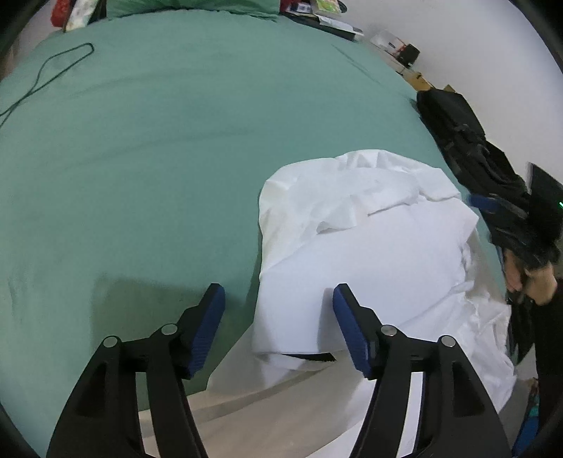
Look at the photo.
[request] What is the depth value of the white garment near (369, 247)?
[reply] 146 mm
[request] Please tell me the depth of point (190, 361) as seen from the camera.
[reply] 60 mm
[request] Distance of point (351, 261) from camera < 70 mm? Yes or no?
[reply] no
